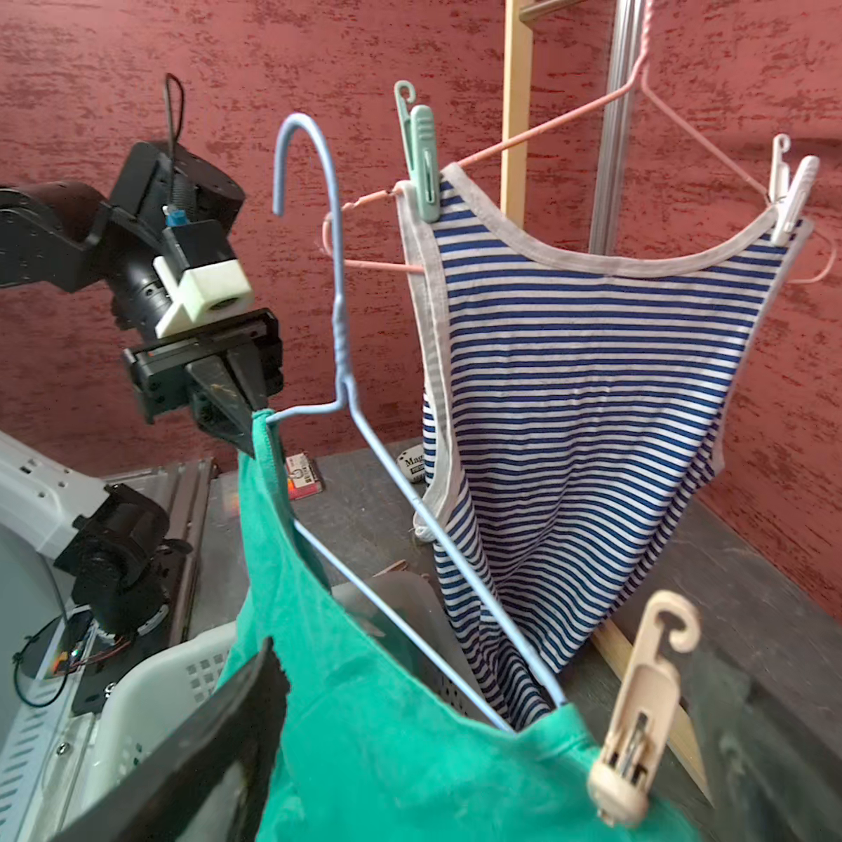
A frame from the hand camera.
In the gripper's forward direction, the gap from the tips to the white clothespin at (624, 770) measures 1.0 centimeters.
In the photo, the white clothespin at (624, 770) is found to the right of the gripper.
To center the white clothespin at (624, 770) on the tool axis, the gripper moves 3.7 centimeters to the right and 4.6 centimeters down.
